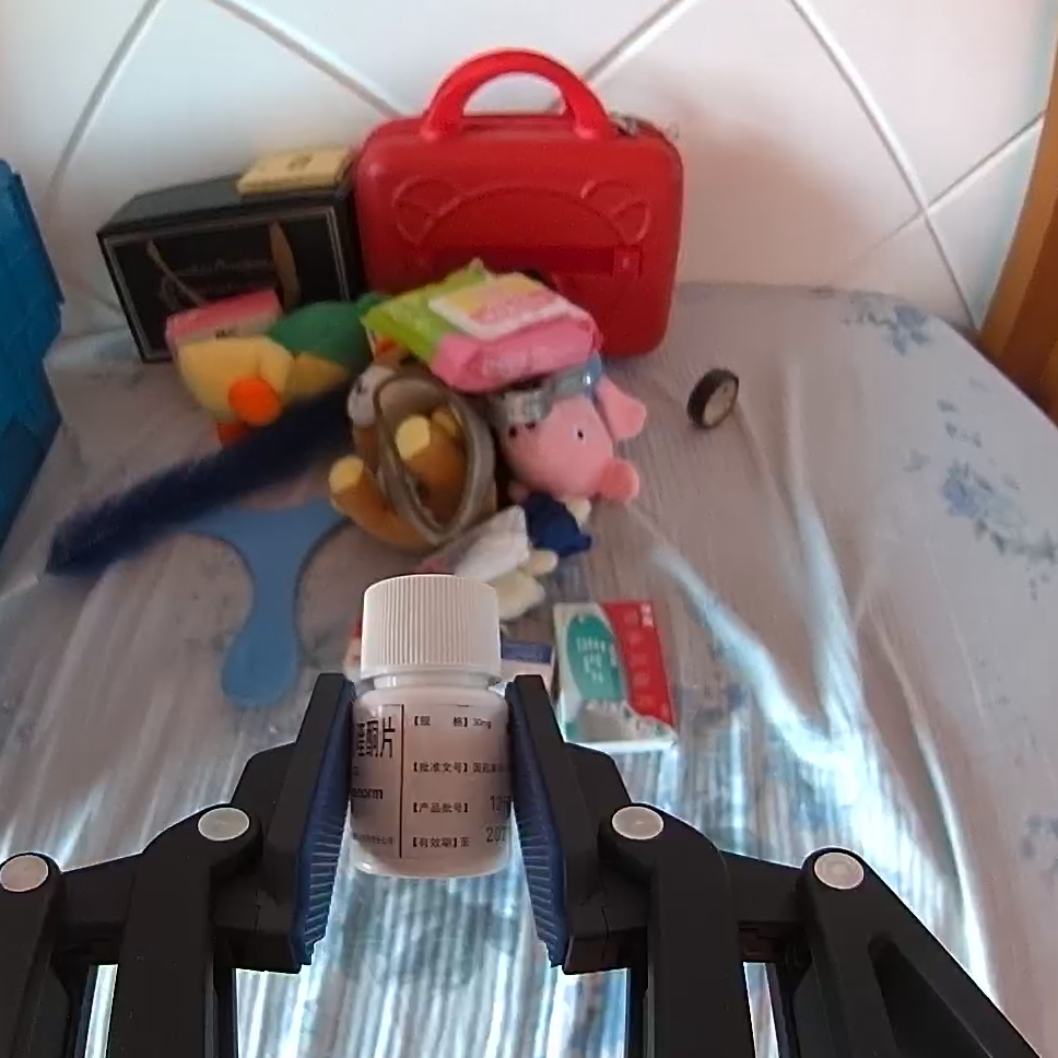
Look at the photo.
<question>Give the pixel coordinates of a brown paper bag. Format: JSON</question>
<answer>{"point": null}</answer>
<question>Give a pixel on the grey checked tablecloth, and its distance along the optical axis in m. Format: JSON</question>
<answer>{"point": null, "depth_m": null}</answer>
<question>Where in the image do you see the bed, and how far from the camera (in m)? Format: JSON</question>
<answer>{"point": [936, 648], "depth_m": 0.409}</answer>
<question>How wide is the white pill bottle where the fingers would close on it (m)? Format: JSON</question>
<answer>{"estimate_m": 0.025}</answer>
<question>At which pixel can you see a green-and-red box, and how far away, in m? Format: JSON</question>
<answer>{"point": [613, 670], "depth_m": 0.417}</answer>
